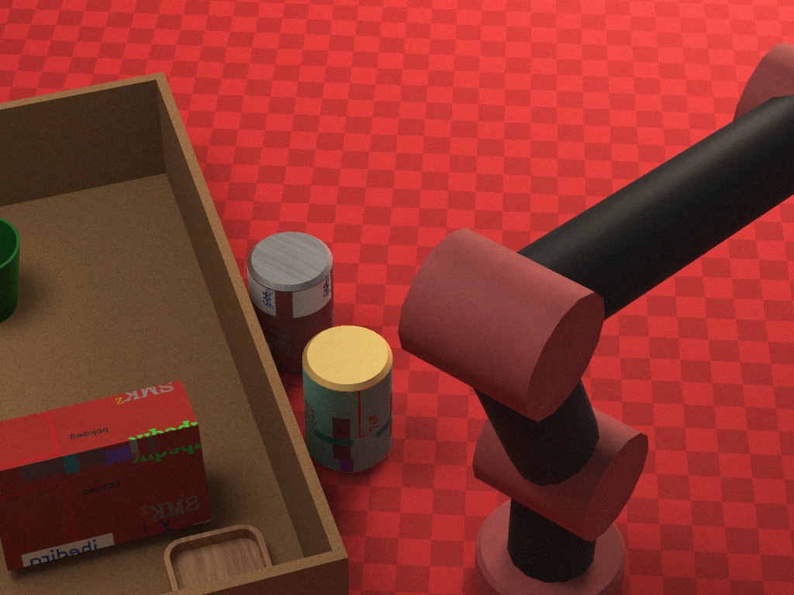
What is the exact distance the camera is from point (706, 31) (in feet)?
6.746

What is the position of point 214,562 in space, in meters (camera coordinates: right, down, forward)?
(-0.147, 0.214, 1.545)

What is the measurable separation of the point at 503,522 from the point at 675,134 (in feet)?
1.842

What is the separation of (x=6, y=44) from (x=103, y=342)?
1.524 ft

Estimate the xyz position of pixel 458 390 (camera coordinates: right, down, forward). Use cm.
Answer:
(5.4, 8.2, 168.6)

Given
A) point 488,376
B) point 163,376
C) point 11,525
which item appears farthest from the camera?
point 163,376

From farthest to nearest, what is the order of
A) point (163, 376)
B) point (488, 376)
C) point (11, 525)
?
1. point (163, 376)
2. point (11, 525)
3. point (488, 376)

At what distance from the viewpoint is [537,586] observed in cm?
149.4

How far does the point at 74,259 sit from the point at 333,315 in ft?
0.899

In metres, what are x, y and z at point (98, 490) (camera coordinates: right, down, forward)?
(-0.235, 0.153, 1.511)

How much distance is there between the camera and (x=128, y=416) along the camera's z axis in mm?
1520

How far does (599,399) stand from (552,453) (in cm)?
34.4

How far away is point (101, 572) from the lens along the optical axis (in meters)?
1.541

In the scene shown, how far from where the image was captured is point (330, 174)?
188.8cm

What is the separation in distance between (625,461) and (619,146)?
1.906ft

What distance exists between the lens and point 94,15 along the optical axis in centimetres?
207.0

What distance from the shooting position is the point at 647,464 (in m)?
1.628

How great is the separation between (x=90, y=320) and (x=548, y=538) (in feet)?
1.678

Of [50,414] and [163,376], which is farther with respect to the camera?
[163,376]

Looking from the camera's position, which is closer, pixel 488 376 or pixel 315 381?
pixel 488 376

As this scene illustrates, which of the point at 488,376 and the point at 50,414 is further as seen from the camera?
the point at 50,414

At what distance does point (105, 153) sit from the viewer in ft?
6.047

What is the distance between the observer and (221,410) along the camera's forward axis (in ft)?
5.458
